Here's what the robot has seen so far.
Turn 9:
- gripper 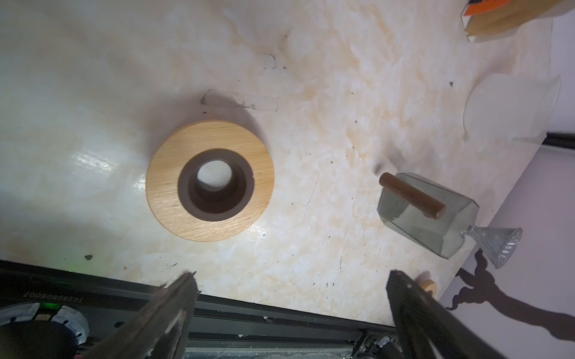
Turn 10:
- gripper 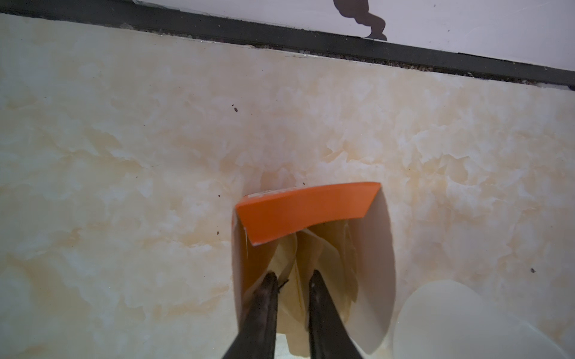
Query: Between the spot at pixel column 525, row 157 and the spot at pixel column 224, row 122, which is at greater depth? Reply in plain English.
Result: Between the spot at pixel column 525, row 157 and the spot at pixel column 224, row 122, the more distant from the lens is the spot at pixel column 525, row 157.
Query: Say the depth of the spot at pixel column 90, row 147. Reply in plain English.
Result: Seen from the camera, the spot at pixel column 90, row 147 lies at a depth of 15.8 centimetres.
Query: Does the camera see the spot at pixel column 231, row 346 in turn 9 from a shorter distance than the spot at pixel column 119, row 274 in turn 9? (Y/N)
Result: N
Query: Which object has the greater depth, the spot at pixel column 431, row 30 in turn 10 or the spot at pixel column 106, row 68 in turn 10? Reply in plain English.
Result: Ranking the spot at pixel column 431, row 30 in turn 10 and the spot at pixel column 106, row 68 in turn 10 by depth, the farther comes out as the spot at pixel column 431, row 30 in turn 10.
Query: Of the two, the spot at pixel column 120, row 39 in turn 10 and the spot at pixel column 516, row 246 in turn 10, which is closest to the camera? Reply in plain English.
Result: Of the spot at pixel column 120, row 39 in turn 10 and the spot at pixel column 516, row 246 in turn 10, the shallower in depth is the spot at pixel column 120, row 39 in turn 10.
